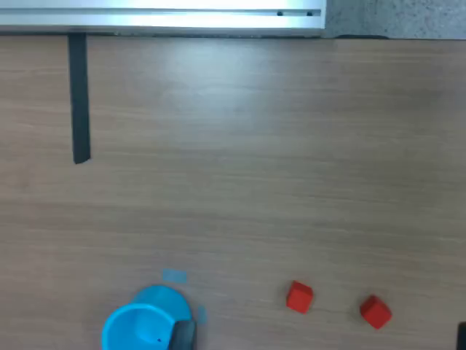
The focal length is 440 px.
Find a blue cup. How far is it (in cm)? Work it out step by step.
Pixel: (141, 324)
Endpoints: (108, 317), (191, 317)
Size in the image = 191 - 108 = 83 px
Actual size: about 10.1 cm
Distance = focal length * actual size / size in the image = 440 * 10.1 / 83 = 53.5 cm
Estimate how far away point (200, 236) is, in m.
0.57
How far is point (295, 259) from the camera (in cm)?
55.5
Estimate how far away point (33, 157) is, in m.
0.58
